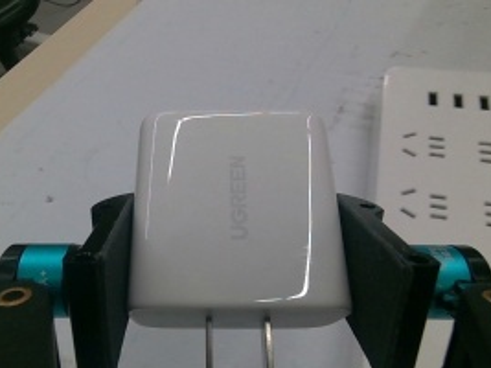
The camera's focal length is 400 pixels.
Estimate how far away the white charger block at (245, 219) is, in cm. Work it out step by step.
Actual size ~ 4.7 cm
Endpoints: (135, 219), (339, 219)
Size in pixels = 339 - 135 = 204 px
Depth = focal length * actual size / size in pixels = 400 * 4.7 / 204 = 9.2 cm
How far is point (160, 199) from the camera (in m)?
0.094
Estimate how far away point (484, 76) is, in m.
0.249
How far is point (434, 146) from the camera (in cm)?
22.4
